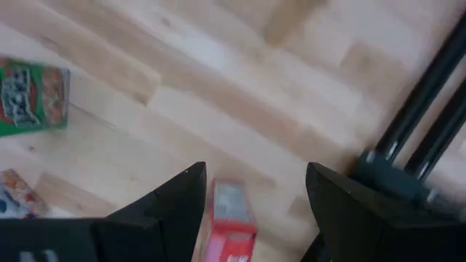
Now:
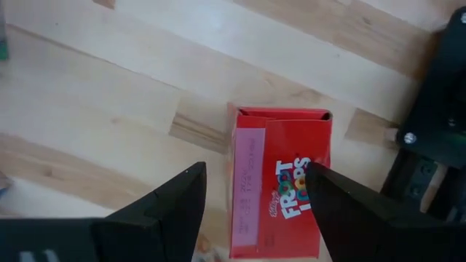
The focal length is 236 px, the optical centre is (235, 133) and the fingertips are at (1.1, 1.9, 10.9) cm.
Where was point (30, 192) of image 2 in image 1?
[61, 215]
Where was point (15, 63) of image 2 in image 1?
[70, 129]
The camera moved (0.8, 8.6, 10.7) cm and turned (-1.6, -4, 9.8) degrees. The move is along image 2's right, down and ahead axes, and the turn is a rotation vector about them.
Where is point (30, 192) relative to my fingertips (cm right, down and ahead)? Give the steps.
Match in image 1: (61, 215)
Lens distortion: small
Corrected for the turn = (61, 215) rotated by (1.6, 4, -9.8) degrees = (102, 230)
Shift in x = 102 - 30 = 72 px
Pixels from centre = 102 - 235 = -133 px
Depth = (focal length * move right - pixels from centre * move ahead) / shift = (236 * 0.8 - (-133) * 10.7) / 72 = (188.8 - (-1423.1)) / 72 = 1611.9 / 72 = 22.4 cm
Right of the camera ~ -19.7 cm
Down from the camera ~ 5.7 cm
From the fingertips = (right, down, depth) - fingertips = (-19.7, 5.7, 22.4) - (1.1, 1.9, 10.9) = (-20.8, 3.8, 11.5) cm
Between the fingers? no
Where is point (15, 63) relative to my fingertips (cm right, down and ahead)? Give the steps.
Match in image 1: (70, 129)
Lens distortion: small
Corrected for the turn = (70, 129) rotated by (1.6, 4, -9.8) degrees = (95, 148)
Shift in y = 148 - 63 = 85 px
Pixels from centre = 148 - 133 = 15 px
Depth = (focal length * move down - pixels from centre * move ahead) / shift = (236 * 8.6 - 15 * 10.7) / 85 = (2029.6 - 160.5) / 85 = 1869.1 / 85 = 22.0 cm
Right of the camera ~ -20.8 cm
Down from the camera ~ -6.6 cm
From the fingertips = (right, down, depth) - fingertips = (-20.8, -6.6, 22.0) - (1.1, 1.9, 10.9) = (-21.9, -8.5, 11.1) cm
Between the fingers? no
